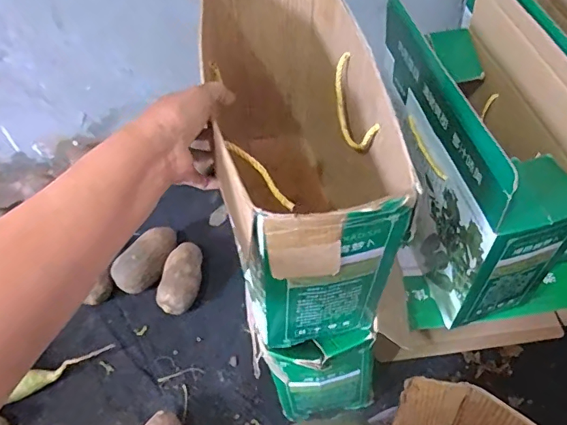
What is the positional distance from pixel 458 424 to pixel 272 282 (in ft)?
0.830

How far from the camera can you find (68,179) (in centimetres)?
34.7

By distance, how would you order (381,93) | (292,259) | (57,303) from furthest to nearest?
(381,93), (292,259), (57,303)

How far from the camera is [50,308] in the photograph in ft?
1.047

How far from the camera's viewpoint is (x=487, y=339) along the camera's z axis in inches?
31.36

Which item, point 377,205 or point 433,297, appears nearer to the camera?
point 377,205

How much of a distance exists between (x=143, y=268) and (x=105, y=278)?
6.4cm

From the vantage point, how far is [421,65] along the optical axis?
0.583 meters

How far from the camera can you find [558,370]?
0.740 metres

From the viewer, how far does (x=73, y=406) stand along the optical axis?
0.811 metres

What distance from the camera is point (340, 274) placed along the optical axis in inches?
18.16

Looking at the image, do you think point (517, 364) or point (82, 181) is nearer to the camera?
point (82, 181)

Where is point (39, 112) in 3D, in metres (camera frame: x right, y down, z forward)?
(-0.511, -0.209, 1.108)

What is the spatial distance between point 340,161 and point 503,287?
12.86 inches

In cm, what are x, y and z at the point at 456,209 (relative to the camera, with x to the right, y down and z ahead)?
(21.9, -0.4, 58.7)

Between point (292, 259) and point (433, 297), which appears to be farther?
point (433, 297)

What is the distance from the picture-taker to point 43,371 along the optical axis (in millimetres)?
813

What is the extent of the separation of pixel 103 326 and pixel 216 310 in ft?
0.655

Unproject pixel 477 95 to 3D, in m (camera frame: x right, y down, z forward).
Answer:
(0.287, -0.173, 0.696)

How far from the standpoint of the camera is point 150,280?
3.014ft

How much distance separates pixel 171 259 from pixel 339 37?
0.517m

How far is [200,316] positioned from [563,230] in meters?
0.623

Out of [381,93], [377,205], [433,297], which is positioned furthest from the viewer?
[433,297]
